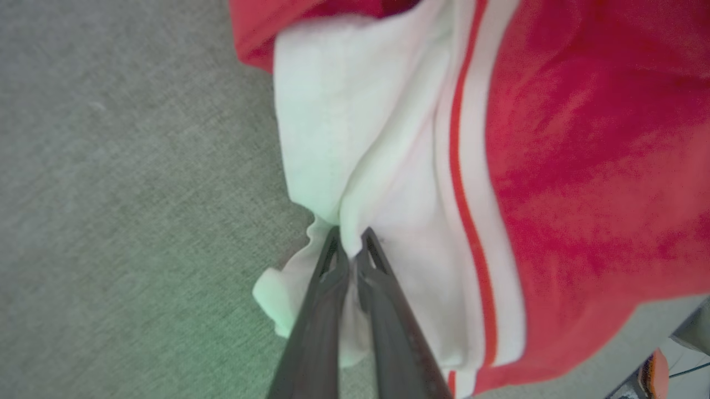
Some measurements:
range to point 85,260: 3.5 inches
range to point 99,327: 3.7 inches
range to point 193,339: 3.8 inches
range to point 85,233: 3.5 inches
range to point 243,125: 3.3 inches
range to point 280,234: 3.6 inches
